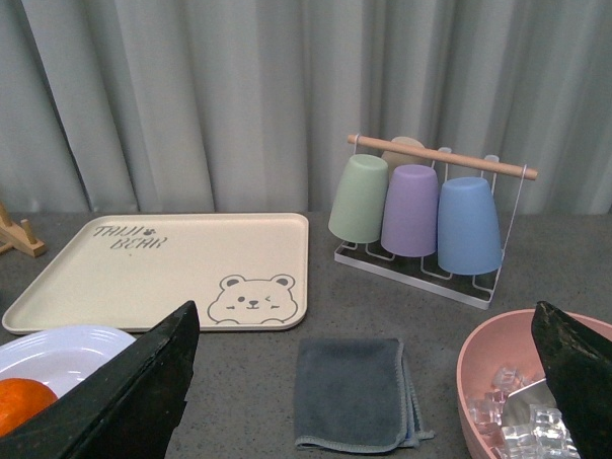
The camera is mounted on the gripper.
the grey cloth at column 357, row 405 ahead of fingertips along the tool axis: 7.1 inches.
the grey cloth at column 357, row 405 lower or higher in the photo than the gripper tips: Lower.
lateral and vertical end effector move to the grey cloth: 0.9 inches right and 11.5 inches down.
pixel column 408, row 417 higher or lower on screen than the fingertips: Lower.
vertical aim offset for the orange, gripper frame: 9.5 inches down.
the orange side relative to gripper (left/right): Left.
